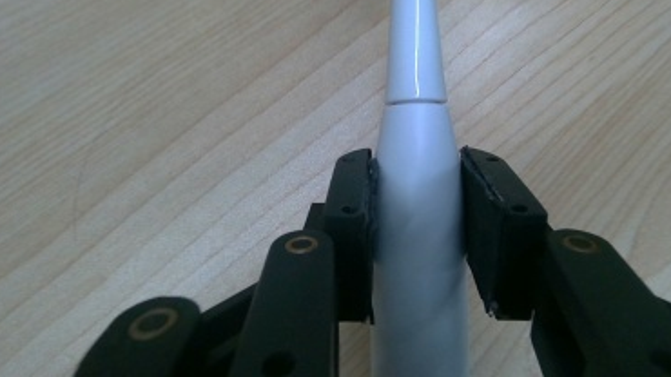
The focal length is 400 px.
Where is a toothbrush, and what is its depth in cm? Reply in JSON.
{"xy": [419, 345], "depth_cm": 8.6}
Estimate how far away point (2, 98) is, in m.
0.131
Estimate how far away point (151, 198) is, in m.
0.128
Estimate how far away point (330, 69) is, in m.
0.136
